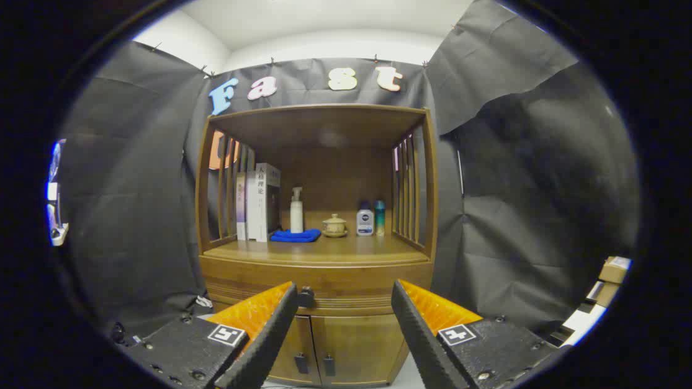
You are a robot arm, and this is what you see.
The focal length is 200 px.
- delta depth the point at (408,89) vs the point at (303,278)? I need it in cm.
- About 80.1 cm further away.
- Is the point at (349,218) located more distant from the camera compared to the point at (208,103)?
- nope
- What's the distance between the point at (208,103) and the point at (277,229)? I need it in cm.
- Straight line: 128.7 cm.
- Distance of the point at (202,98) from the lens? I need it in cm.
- Roughly 105.9 cm from the viewpoint.
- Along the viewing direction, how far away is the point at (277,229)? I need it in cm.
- 66.5 cm or so.
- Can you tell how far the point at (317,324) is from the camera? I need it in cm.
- Depth: 35.1 cm.
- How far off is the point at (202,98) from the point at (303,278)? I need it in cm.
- Just about 164.2 cm.
